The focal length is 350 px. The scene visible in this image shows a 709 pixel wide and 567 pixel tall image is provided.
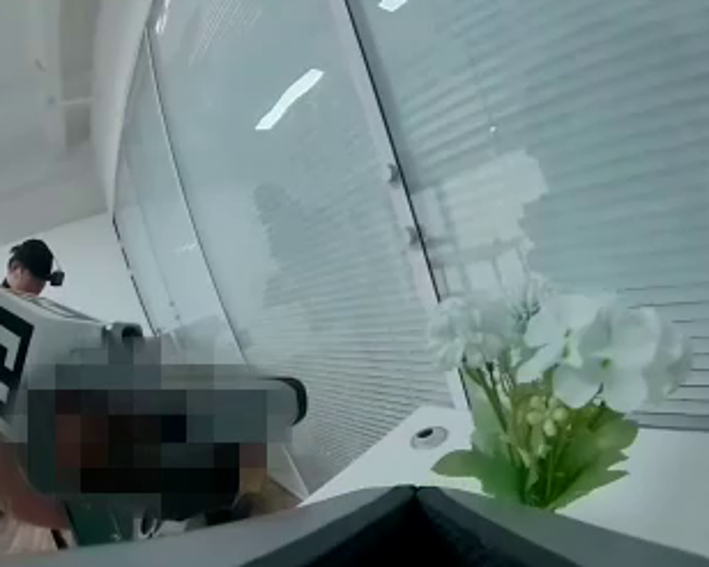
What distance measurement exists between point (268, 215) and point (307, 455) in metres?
0.962

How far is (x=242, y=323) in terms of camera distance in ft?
4.381

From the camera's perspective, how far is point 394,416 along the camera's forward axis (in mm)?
783

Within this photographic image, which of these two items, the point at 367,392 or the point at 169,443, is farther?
the point at 367,392

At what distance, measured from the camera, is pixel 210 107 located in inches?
40.50

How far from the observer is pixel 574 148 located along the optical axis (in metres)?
0.355

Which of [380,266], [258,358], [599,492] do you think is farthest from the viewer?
[258,358]

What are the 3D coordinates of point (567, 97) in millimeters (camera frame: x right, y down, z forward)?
(241, -230, 344)

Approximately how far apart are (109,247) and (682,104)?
5.040m

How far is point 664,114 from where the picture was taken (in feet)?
0.874

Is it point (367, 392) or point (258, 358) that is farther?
point (258, 358)

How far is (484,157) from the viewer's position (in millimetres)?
451

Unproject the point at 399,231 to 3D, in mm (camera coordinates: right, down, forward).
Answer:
(76, -90, 598)

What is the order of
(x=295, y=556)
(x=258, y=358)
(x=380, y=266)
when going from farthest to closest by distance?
1. (x=258, y=358)
2. (x=380, y=266)
3. (x=295, y=556)

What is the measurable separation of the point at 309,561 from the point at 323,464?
1.342 meters

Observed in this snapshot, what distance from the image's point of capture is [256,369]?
1392 millimetres

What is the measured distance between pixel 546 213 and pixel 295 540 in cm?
45.3

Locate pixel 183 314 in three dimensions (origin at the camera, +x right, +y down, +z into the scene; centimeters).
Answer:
(-108.2, 17.7, 214.5)

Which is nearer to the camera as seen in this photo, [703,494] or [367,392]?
[703,494]

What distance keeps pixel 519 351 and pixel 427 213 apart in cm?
43.5

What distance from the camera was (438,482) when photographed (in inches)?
16.83

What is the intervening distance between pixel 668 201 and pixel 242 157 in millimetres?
957

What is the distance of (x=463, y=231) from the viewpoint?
0.510m
